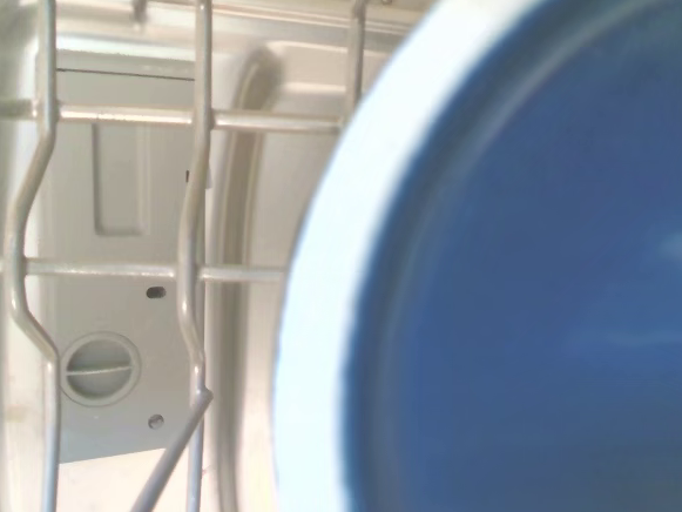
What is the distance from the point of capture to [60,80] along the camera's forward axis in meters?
0.346

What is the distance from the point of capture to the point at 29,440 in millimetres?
379

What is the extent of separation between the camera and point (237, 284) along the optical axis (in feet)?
1.312

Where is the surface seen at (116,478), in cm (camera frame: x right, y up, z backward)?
(-12.2, -12.2, -39.2)

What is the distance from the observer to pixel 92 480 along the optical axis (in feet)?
1.279

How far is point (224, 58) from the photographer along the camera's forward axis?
14.28 inches

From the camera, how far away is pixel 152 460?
394 mm

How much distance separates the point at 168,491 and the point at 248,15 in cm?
26.6

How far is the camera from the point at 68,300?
363 millimetres

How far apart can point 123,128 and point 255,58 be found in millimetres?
76

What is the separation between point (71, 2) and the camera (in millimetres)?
337

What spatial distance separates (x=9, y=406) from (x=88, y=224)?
0.105m

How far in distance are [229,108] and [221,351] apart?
13.6cm

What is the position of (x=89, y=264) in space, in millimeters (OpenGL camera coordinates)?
(-127, -4, -362)

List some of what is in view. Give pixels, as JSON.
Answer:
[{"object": "mug", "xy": [542, 277]}]
